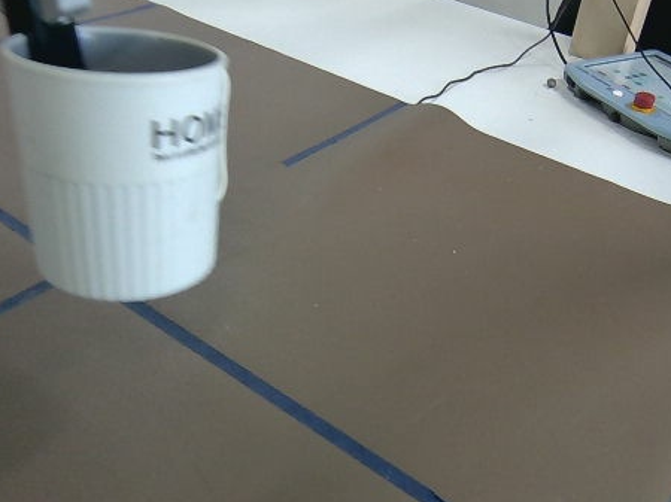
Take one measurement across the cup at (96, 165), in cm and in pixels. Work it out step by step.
Physical size ≈ 8.9 cm
Endpoints: (23, 175), (225, 148)
Size in pixels = √((225 - 23)² + (175 - 148)²) = 204 px
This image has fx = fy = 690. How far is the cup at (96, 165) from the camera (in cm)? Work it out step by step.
Depth = focal length × physical size / size in pixels = 690 × 8.9 / 204 = 30.1 cm
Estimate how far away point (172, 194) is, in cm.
31.3
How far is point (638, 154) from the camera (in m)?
0.930
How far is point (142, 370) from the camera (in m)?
0.411
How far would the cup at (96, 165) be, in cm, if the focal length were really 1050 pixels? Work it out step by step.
Depth = focal length × physical size / size in pixels = 1050 × 8.9 / 204 = 45.8 cm
